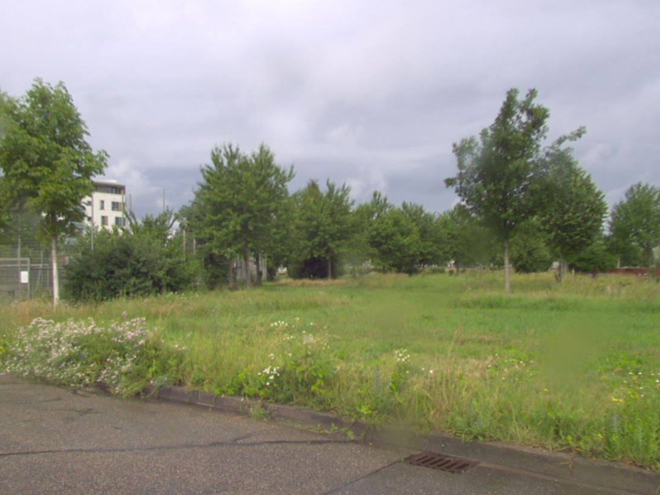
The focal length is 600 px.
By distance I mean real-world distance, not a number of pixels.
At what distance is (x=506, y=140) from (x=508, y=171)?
54.1 inches

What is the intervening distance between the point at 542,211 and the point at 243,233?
54.2 ft

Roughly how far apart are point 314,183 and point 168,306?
44.4 m

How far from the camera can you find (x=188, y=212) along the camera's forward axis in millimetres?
41105

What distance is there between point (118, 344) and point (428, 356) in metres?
4.35

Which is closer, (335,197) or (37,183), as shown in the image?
(37,183)

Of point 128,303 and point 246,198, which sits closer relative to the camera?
point 128,303

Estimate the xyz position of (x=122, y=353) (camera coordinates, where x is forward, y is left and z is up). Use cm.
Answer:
(802, 291, -143)

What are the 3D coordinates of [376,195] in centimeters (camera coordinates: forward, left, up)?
(7089, -513, 582)

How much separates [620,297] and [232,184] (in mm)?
22051

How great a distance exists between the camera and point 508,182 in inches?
1129

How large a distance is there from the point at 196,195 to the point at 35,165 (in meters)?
26.6

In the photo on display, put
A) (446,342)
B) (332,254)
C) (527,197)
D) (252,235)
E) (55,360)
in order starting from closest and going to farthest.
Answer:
(55,360) → (446,342) → (527,197) → (252,235) → (332,254)

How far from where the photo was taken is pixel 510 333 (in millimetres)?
12714

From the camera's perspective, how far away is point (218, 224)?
3620cm

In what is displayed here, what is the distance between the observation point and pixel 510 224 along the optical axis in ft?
98.6

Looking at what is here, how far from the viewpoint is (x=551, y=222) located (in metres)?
39.8

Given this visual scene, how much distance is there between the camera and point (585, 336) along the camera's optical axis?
38.1 ft

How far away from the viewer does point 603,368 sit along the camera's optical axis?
784 cm

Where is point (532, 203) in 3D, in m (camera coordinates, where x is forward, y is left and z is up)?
(28.61, -8.88, 1.90)

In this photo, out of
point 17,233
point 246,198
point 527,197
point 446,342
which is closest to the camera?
point 446,342

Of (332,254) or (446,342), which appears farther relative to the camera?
(332,254)

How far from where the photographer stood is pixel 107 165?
17.2 m
